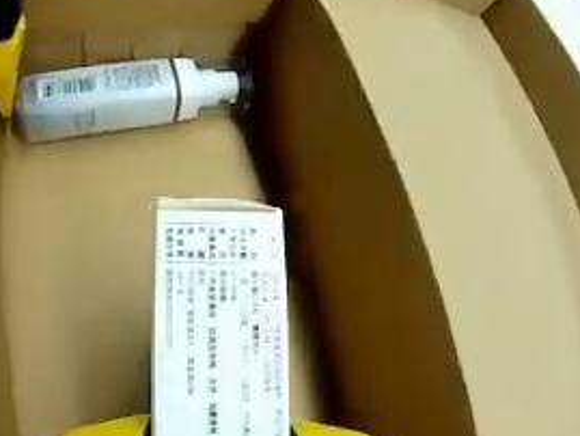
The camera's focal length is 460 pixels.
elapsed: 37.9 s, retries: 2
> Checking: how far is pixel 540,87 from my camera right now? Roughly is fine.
243 millimetres.
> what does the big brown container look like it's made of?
Cardboard
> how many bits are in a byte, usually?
8
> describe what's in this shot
A printed carton is at the gripper's fingertips over an open brown box, with a pump-style bottle lying on its side near the top left.
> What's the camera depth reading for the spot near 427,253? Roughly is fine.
152 millimetres.
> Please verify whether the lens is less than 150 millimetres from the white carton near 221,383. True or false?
True.
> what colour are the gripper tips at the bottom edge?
Yellow
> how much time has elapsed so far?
37.9 s
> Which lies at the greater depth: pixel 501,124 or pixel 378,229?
Pixel 501,124.
